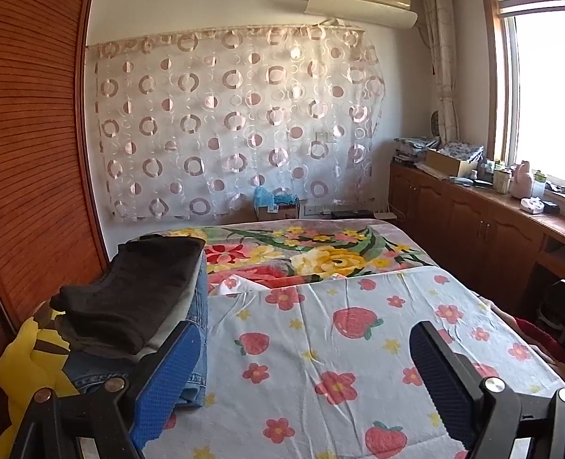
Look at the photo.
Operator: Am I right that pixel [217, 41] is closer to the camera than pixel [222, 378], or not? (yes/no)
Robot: no
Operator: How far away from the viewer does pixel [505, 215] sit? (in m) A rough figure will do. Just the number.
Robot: 1.0
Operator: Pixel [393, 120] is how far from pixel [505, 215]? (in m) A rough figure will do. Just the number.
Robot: 1.1
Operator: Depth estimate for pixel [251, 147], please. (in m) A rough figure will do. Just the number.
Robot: 1.8
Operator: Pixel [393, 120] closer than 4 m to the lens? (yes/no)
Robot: yes
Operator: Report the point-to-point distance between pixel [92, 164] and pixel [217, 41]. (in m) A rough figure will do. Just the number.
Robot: 1.2
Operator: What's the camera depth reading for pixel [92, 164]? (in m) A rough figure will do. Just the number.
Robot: 1.7
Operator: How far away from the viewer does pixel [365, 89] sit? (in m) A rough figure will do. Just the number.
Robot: 1.8
